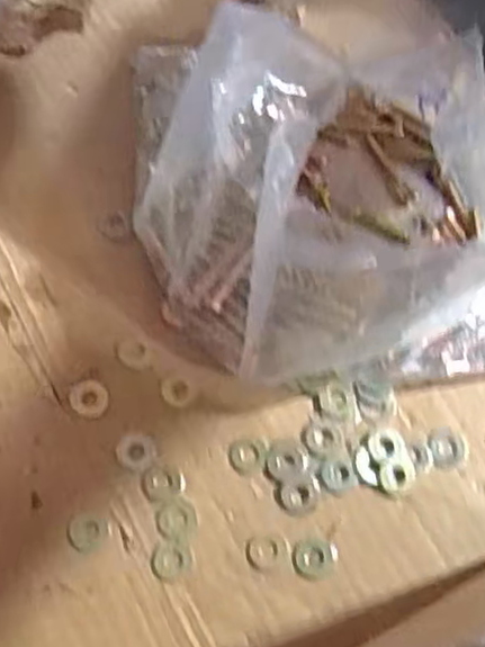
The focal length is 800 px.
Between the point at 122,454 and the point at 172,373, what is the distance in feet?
0.163

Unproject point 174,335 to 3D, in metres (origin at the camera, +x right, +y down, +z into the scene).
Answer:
(-0.036, 0.007, 0.419)

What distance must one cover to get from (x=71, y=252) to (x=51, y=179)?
49 millimetres

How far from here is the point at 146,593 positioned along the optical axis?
0.373 m

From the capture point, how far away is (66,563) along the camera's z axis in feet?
1.217

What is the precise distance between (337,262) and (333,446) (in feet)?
0.345

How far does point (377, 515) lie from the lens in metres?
0.400

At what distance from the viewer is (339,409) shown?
41.9 cm

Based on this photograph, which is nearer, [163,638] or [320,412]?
[163,638]

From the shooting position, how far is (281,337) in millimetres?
416

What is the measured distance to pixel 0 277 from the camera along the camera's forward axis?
1.400 ft

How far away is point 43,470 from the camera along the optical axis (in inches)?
15.28

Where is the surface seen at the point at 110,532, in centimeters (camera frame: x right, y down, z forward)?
(-6.3, 10.0, 38.0)

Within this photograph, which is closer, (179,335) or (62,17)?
(179,335)

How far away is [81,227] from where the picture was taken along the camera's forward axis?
44.4cm

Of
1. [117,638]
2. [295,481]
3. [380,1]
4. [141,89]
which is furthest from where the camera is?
[380,1]

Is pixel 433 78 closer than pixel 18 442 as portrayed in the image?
No

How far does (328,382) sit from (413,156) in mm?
154

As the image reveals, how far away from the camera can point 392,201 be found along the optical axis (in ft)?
1.547

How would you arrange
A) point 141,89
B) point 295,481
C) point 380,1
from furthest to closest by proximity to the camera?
point 380,1 > point 141,89 > point 295,481

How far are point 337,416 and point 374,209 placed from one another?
129 millimetres

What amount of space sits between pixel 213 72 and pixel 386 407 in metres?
0.191

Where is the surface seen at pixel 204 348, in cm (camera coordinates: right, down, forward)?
(-2.0, 1.3, 41.7)
